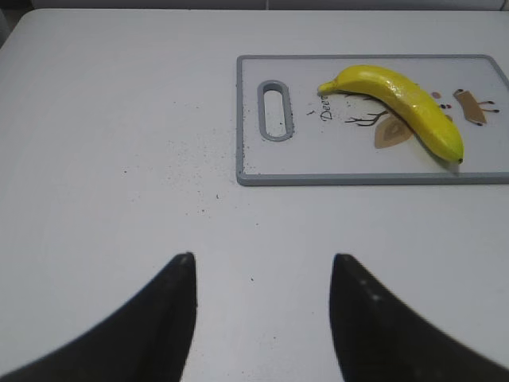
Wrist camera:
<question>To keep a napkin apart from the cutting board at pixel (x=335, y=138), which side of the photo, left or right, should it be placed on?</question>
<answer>left</answer>
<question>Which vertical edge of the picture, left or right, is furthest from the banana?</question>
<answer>left</answer>
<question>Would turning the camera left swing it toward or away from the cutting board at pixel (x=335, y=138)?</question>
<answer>away from</answer>
